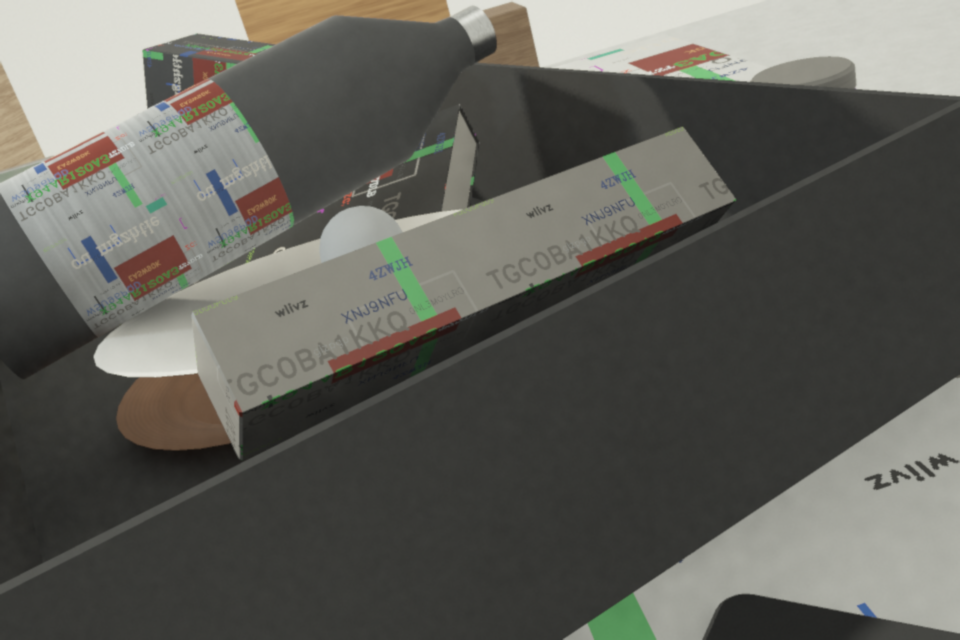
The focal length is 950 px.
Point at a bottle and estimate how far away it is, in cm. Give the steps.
Pixel: (216, 174)
Endpoints: (187, 89), (272, 237)
Span in pixels = √((272 - 187)² + (237 - 89)²) = 171 px
Real span ≈ 8.5 cm
Distance = focal length × real span / span in pixels = 950 × 8.5 / 171 = 47.2 cm
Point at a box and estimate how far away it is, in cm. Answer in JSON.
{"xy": [442, 288], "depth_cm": 31.9}
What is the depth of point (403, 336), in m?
0.31
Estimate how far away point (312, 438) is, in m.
0.27
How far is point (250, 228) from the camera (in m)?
0.48
